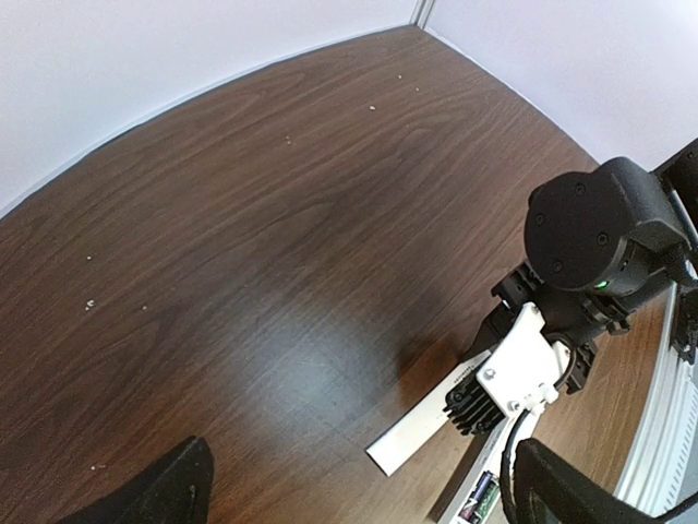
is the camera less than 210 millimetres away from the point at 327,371 No
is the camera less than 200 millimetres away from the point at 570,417 No
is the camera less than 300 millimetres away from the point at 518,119 No
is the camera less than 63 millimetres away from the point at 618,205 No
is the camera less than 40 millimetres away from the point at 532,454 No
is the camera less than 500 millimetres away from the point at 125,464 Yes
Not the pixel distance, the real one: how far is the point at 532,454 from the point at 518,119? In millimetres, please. About 613 millimetres
